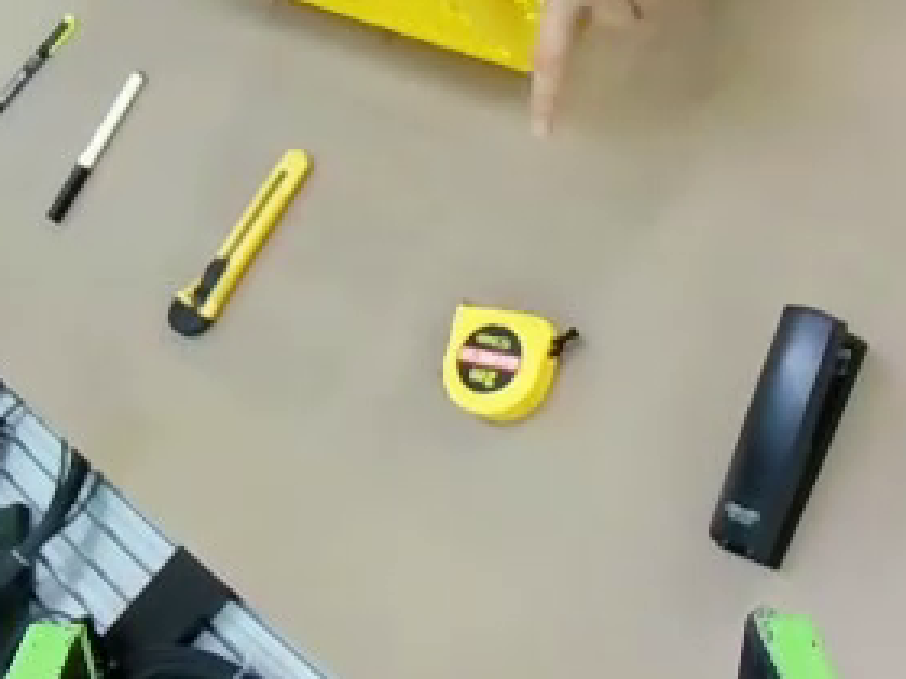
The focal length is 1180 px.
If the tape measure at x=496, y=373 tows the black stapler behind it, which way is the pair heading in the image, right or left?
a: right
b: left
b
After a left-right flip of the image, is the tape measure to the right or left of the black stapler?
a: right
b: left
a
